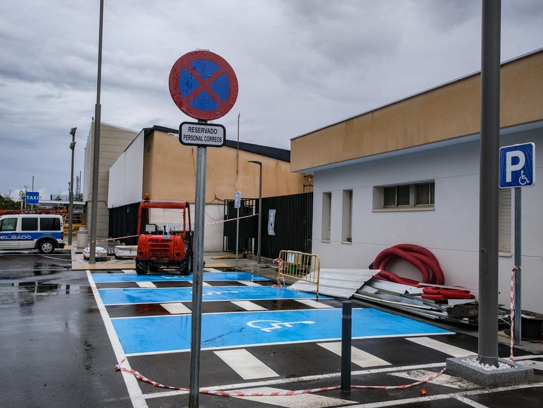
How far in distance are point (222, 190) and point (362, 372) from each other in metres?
22.9

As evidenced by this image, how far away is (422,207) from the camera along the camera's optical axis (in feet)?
42.5

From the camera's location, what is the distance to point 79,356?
23.5ft

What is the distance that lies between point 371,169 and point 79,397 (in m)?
11.3

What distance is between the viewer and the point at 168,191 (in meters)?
28.7

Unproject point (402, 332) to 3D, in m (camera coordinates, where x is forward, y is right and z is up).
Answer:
(9.04, 2.36, -2.31)

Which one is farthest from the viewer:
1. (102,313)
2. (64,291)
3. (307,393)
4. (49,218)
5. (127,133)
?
(127,133)

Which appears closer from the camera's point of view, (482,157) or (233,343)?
(482,157)

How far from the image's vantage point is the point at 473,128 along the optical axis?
10.4 meters

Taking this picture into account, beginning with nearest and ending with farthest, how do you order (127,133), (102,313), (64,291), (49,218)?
(102,313) → (64,291) → (49,218) → (127,133)

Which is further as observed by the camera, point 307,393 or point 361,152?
point 361,152

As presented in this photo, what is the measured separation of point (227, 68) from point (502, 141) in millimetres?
7769

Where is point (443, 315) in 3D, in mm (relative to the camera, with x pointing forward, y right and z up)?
(9761, 3361, -2173)

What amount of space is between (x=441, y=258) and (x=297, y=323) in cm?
443

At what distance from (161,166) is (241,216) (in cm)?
607

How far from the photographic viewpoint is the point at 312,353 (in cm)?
739

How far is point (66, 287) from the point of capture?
1433cm

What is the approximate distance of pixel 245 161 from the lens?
1166 inches

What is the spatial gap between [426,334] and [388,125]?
20.5 feet

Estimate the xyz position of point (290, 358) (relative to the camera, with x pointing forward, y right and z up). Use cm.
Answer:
(713, 27, -217)

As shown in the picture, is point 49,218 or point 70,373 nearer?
point 70,373

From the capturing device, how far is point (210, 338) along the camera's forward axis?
27.2 feet

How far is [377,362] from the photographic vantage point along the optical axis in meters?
6.98
